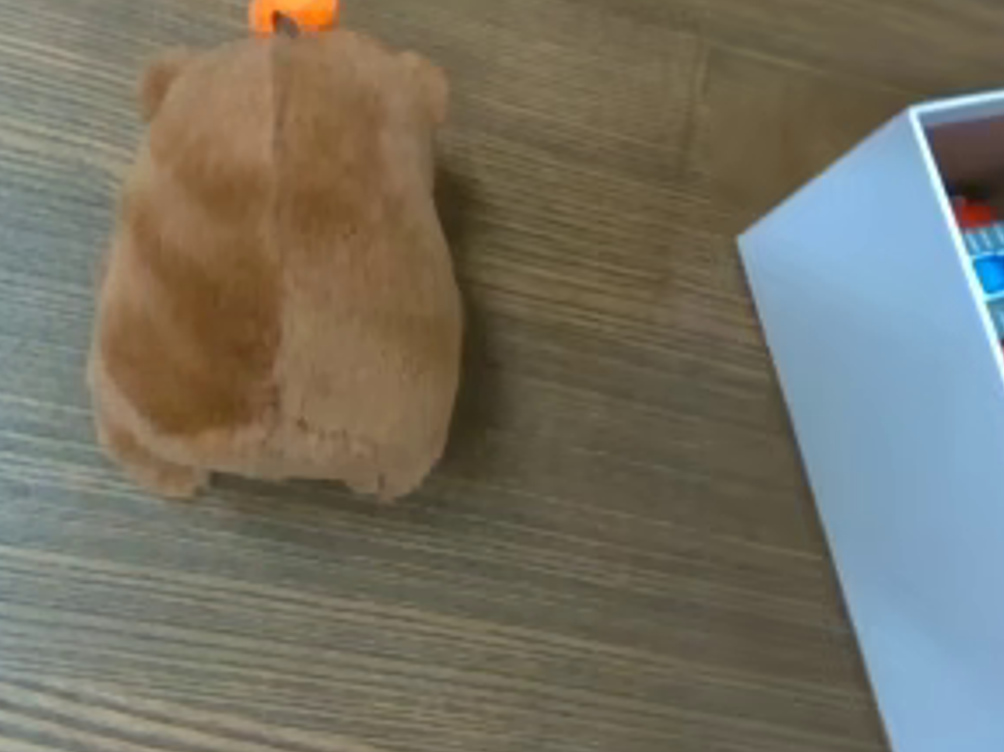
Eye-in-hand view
[INFO] depth of the brown plush: 21.6 cm
[INFO] the brown plush width: 6.9 cm
